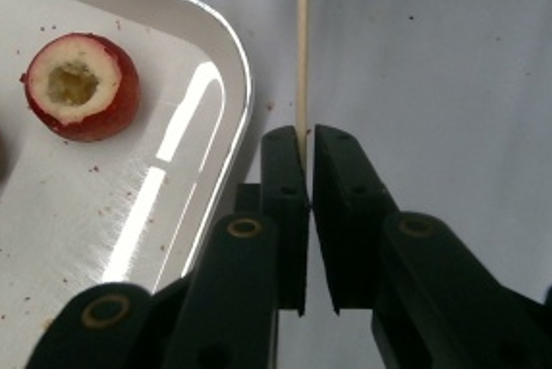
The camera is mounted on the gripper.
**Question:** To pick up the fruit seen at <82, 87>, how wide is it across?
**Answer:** around 30 mm

